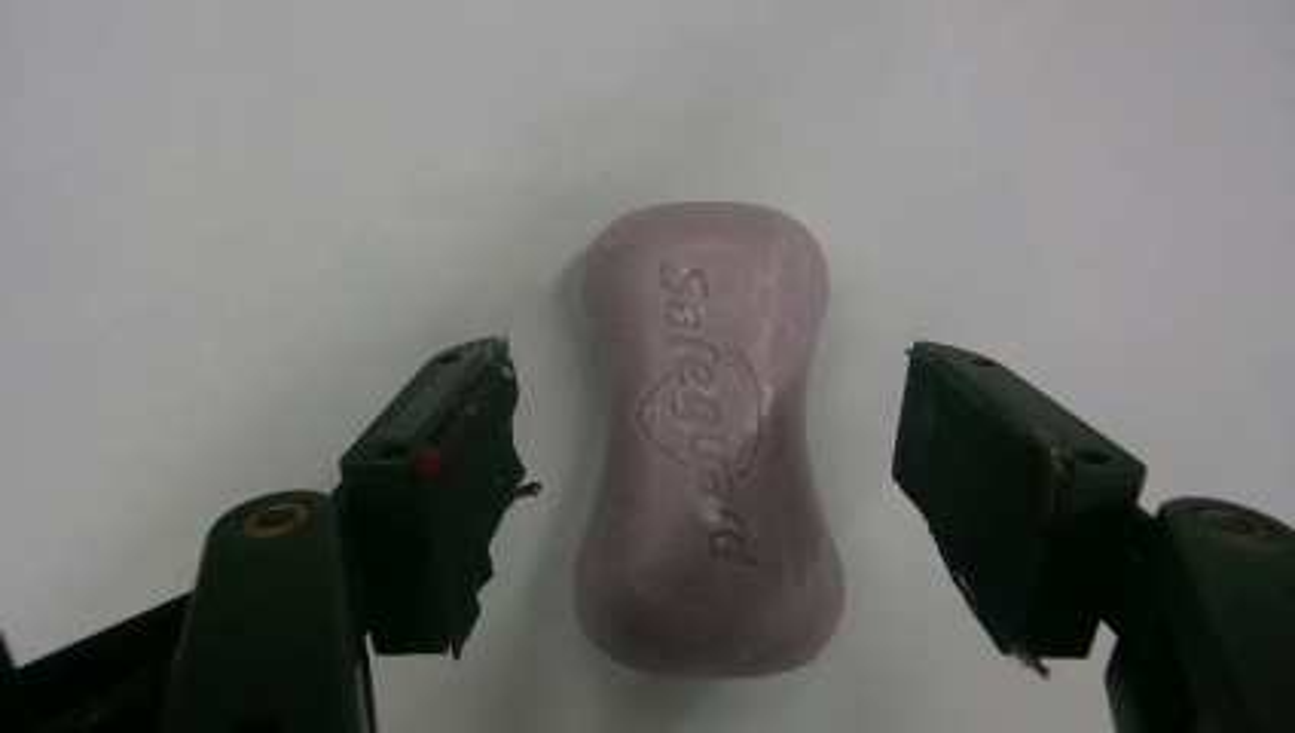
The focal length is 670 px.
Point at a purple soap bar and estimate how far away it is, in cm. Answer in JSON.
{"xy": [707, 560], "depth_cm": 11.6}
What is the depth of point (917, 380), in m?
0.097
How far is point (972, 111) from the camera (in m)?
0.166
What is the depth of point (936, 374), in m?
0.092
